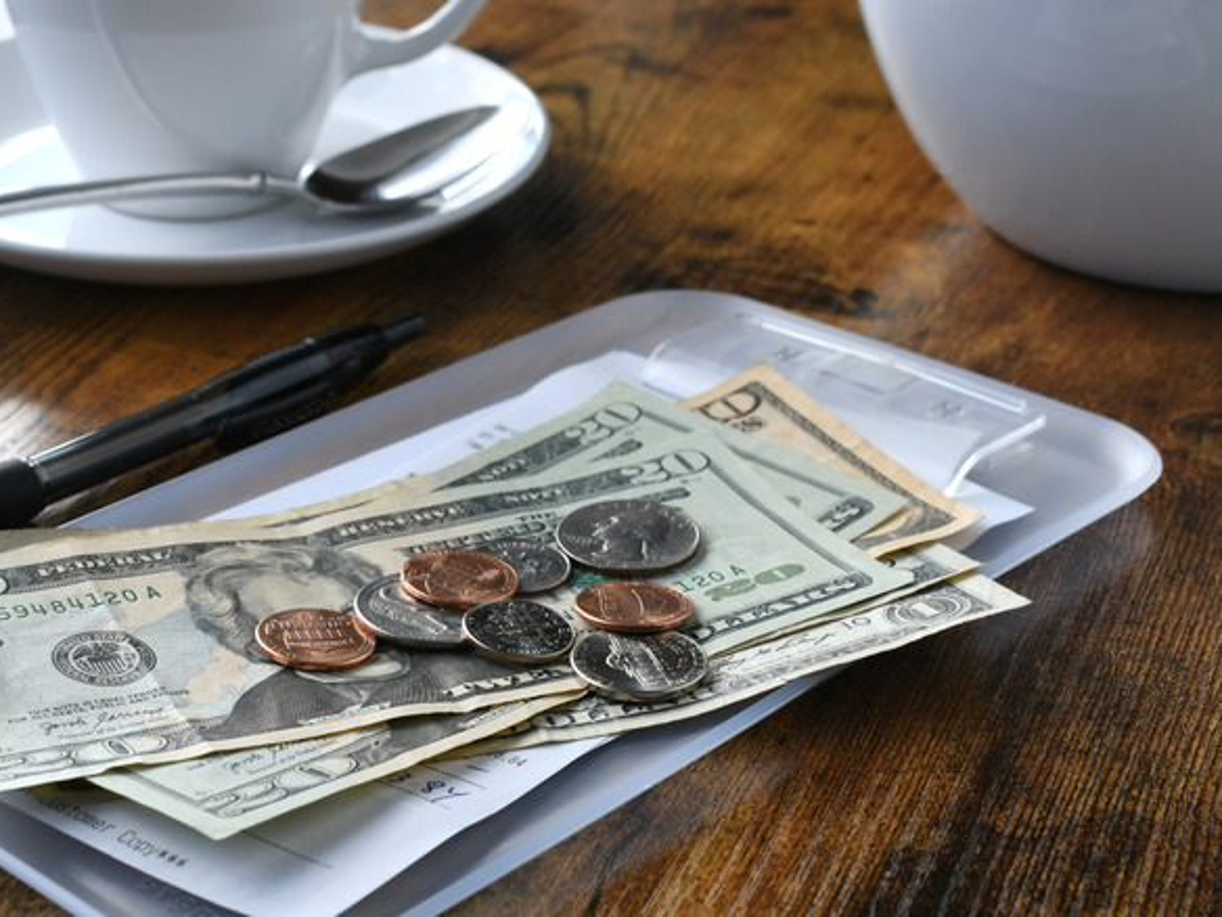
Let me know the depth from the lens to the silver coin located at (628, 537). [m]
0.371
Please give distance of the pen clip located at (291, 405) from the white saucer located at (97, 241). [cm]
7.6
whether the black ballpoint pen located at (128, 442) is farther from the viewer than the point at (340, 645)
Yes
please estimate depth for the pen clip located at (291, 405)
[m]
0.415
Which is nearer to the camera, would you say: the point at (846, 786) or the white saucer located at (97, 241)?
point at (846, 786)
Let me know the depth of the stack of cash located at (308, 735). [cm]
32.9
